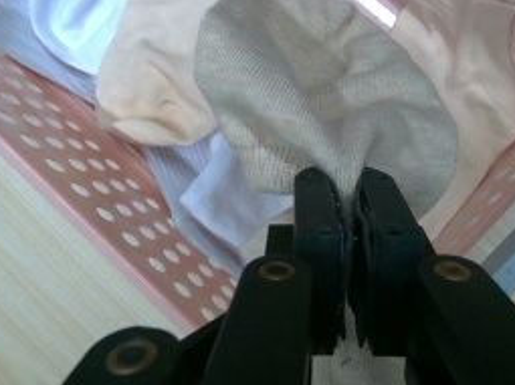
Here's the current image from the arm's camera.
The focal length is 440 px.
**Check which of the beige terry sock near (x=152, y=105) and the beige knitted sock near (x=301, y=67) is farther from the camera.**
the beige terry sock

